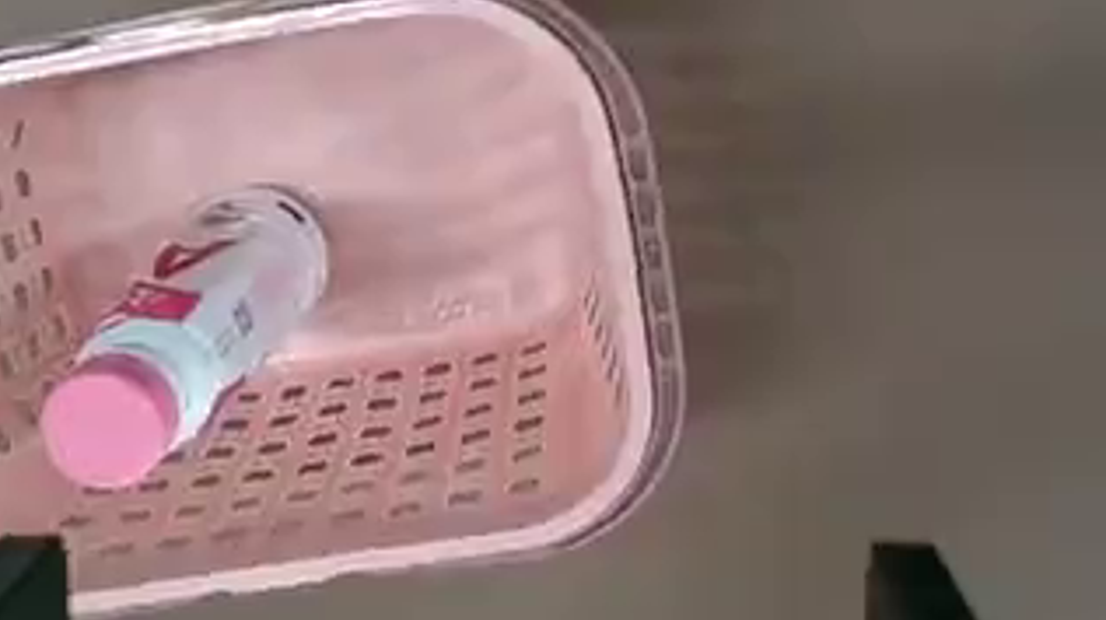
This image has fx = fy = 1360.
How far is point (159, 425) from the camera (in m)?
0.422
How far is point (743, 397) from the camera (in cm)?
62.6
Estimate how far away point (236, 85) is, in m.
0.604
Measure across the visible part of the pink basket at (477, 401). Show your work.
True span ≈ 19.8 cm
Edge pixels: (175, 18), (261, 586)
Span in pixels = sqrt((261 - 175)^2 + (586 - 18)^2) = 574 px
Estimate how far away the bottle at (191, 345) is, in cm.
46.6
